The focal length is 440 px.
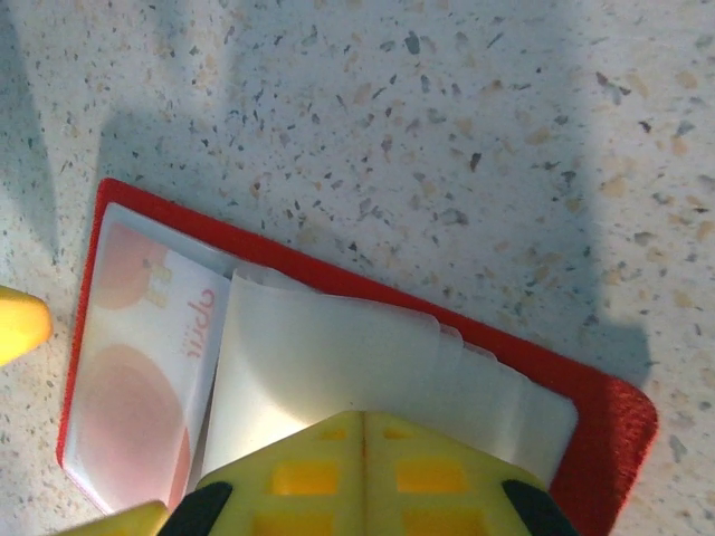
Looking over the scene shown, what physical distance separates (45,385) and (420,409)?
0.518ft

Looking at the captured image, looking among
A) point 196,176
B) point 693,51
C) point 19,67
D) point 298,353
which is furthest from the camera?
point 19,67

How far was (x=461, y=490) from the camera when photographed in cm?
6.5

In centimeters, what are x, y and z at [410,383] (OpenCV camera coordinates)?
(1.0, 2.2, 8.7)

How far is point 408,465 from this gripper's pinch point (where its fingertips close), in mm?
23

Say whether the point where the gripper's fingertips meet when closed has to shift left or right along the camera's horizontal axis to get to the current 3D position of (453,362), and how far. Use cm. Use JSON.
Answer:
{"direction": "right", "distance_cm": 1.7}

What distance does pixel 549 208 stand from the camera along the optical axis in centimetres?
8.2

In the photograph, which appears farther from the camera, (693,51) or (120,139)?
(120,139)

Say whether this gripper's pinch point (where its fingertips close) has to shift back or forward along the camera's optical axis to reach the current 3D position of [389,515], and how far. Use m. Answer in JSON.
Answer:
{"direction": "back", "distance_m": 0.037}

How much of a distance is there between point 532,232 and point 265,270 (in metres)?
0.061

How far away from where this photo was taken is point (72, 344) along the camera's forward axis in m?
0.149

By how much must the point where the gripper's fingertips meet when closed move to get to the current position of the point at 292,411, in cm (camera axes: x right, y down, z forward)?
(-1.6, -0.4, 0.4)

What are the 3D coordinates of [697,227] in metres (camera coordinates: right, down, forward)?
(0.056, -0.007, 0.072)

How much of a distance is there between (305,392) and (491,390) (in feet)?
0.128

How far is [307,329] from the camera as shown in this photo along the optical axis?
95 mm

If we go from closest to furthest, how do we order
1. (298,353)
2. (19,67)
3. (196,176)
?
(298,353) → (196,176) → (19,67)

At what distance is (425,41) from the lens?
0.301 ft

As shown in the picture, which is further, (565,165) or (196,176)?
(196,176)

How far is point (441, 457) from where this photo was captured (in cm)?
7.1

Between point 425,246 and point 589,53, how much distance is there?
1.82 inches

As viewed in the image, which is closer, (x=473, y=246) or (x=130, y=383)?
(x=473, y=246)

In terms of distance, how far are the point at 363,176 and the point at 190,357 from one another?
0.066m

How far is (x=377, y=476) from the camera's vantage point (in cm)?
6.5

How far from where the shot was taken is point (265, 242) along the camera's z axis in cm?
11.1

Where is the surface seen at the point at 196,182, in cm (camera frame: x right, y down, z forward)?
(-4.7, -2.6, 12.5)

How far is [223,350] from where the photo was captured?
0.106 m

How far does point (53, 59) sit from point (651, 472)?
21.3 centimetres
